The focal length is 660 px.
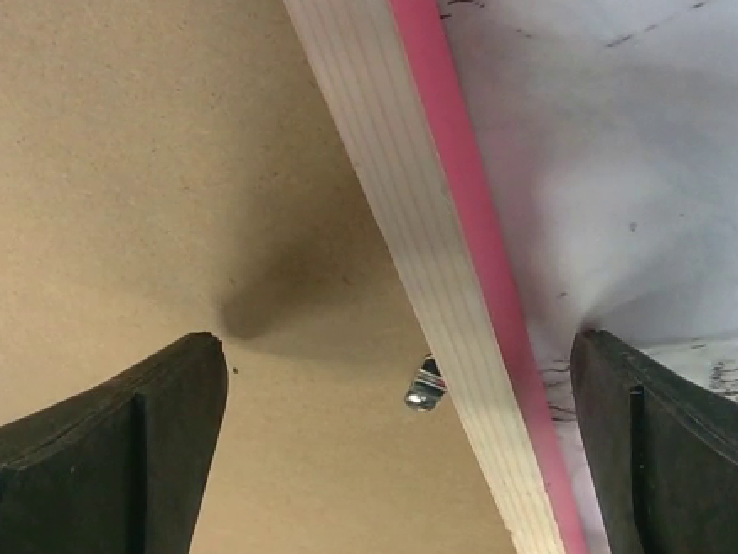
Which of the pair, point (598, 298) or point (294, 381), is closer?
point (598, 298)

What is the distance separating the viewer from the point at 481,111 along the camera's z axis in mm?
114

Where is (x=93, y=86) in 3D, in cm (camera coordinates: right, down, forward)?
(-5.1, -3.6, 12.7)

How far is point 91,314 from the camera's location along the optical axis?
0.584 feet

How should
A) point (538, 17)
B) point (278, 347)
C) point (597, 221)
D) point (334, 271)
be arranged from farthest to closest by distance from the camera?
point (278, 347), point (334, 271), point (597, 221), point (538, 17)

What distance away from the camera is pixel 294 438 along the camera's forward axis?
197 millimetres

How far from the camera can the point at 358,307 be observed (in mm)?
150

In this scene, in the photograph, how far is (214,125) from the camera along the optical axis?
126 mm

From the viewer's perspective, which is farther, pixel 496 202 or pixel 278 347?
pixel 278 347

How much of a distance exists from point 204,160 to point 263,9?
0.036 meters

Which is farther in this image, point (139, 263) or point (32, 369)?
point (32, 369)

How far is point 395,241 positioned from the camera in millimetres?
118

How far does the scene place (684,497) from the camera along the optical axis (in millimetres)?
84

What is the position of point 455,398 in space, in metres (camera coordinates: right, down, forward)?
(0.019, 0.026, 0.142)

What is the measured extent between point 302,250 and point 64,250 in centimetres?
6.2

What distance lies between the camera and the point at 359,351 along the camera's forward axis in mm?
161

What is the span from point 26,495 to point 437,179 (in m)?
0.070

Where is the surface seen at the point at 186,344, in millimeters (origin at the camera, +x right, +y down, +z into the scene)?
(-36, 13, 135)

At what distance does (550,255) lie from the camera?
13.3cm

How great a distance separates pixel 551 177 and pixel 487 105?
19 millimetres

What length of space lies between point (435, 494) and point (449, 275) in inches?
4.05

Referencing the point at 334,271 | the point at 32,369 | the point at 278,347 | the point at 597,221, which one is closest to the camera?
the point at 597,221
